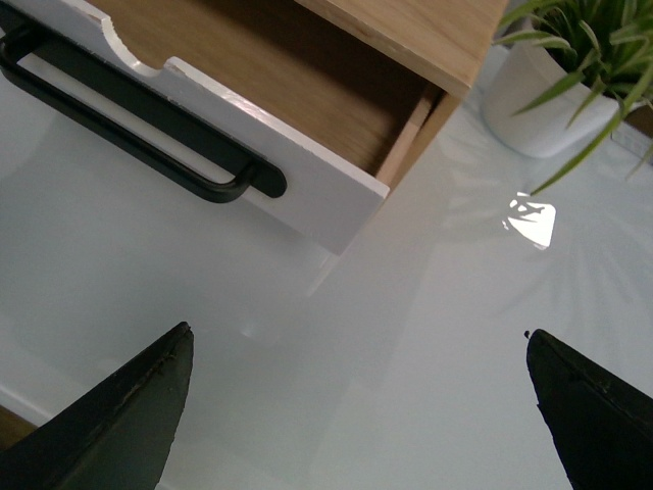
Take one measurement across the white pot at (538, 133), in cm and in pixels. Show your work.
Physical size ≈ 14.0 cm
Edge pixels: (497, 76), (581, 138)
Size in pixels = √((581 − 497)² + (138 − 76)²) = 104 px
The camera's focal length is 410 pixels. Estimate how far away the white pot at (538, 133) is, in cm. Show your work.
Distance = focal length × physical size ÷ size in pixels = 410 × 14.0 ÷ 104 = 55.2 cm
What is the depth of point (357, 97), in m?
0.34
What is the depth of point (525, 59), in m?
0.50
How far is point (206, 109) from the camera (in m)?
0.23
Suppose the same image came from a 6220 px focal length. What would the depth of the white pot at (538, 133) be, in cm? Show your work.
Distance = focal length × physical size ÷ size in pixels = 6220 × 14.0 ÷ 104 = 837.3 cm
